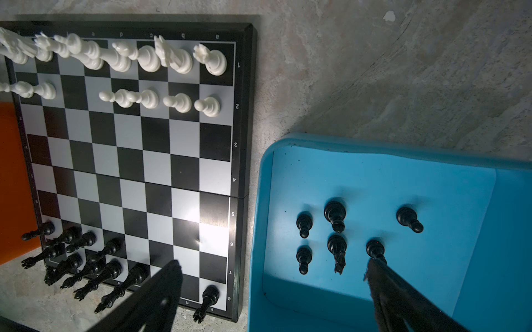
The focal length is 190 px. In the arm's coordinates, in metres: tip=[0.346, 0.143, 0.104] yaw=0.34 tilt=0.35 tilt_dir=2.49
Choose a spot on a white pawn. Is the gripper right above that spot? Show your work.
White pawn: pixel (180, 101)
Going straight down, the gripper lands at: (290, 200)
Error right in the picture ~ -0.095 m
Error up in the picture ~ 0.088 m
Picture right, in the arm's axes = (cos(yaw), sin(yaw)) = (cos(0.34), sin(0.34)) = (0.943, 0.333)
Picture up, in the arm's axes = (-sin(yaw), cos(yaw)) = (-0.333, 0.943)
Move = error right * picture right + error up * picture up = -0.095 * (0.943, 0.333) + 0.088 * (-0.333, 0.943) = (-0.119, 0.051) m
Goal = tip + move = (0.346, 0.143) + (-0.119, 0.051) = (0.227, 0.194) m
Distance to move = sqrt((-0.119)**2 + 0.051**2) = 0.129 m
Lined up (within 0.02 m)? 0.129 >= 0.02, so no
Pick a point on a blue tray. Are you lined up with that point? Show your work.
Blue tray: pixel (464, 262)
Going straight down, the gripper lands at: (290, 200)
Error right in the picture ~ 0.155 m
Error up in the picture ~ -0.045 m
Picture right, in the arm's axes = (cos(yaw), sin(yaw)) = (cos(0.34), sin(0.34)) = (0.943, 0.333)
Picture up, in the arm's axes = (-sin(yaw), cos(yaw)) = (-0.333, 0.943)
Move = error right * picture right + error up * picture up = 0.155 * (0.943, 0.333) + (-0.045) * (-0.333, 0.943) = (0.161, 0.009) m
Goal = tip + move = (0.346, 0.143) + (0.161, 0.009) = (0.507, 0.152) m
Distance to move = sqrt(0.161**2 + 0.009**2) = 0.161 m
Lined up (within 0.02 m)? 0.161 >= 0.02, so no
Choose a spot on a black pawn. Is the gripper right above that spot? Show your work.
Black pawn: pixel (407, 216)
Going straight down, the gripper lands at: (290, 200)
Error right in the picture ~ 0.101 m
Error up in the picture ~ -0.004 m
Picture right, in the arm's axes = (cos(yaw), sin(yaw)) = (cos(0.34), sin(0.34)) = (0.943, 0.333)
Picture up, in the arm's axes = (-sin(yaw), cos(yaw)) = (-0.333, 0.943)
Move = error right * picture right + error up * picture up = 0.101 * (0.943, 0.333) + (-0.004) * (-0.333, 0.943) = (0.097, 0.030) m
Goal = tip + move = (0.346, 0.143) + (0.097, 0.030) = (0.443, 0.173) m
Distance to move = sqrt(0.097**2 + 0.030**2) = 0.102 m
Lined up (within 0.02 m)? 0.102 >= 0.02, so no
